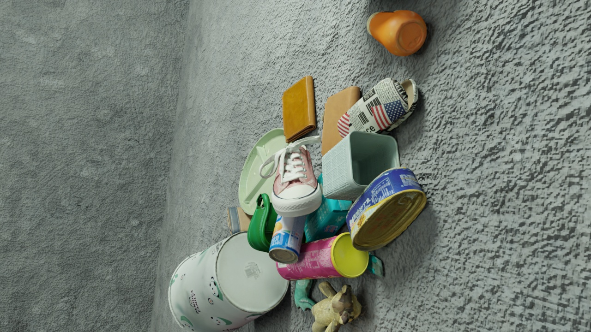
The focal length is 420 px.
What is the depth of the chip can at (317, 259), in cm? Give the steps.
Edge pixels: (276, 262), (368, 259)
Actual size across the line of sight ≈ 16.5 cm
Size in pixels = sqrt((368 - 276)^2 + (262 - 259)^2) = 92 px
Depth = focal length * actual size / size in pixels = 420 * 16.5 / 92 = 75.3 cm
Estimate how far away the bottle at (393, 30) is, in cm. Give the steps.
Edge pixels: (367, 30), (427, 30)
Actual size across the line of sight ≈ 9.7 cm
Size in pixels = 427 - 367 = 60 px
Depth = focal length * actual size / size in pixels = 420 * 9.7 / 60 = 67.9 cm
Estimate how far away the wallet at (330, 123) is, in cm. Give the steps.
Edge pixels: (352, 86), (322, 155)
Actual size across the line of sight ≈ 14.5 cm
Size in pixels = sqrt((352 - 322)^2 + (155 - 86)^2) = 75 px
Depth = focal length * actual size / size in pixels = 420 * 14.5 / 75 = 81.2 cm
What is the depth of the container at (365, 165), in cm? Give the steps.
Edge pixels: (323, 195), (395, 139)
Actual size across the line of sight ≈ 14.9 cm
Size in pixels = sqrt((395 - 323)^2 + (195 - 139)^2) = 91 px
Depth = focal length * actual size / size in pixels = 420 * 14.9 / 91 = 68.8 cm
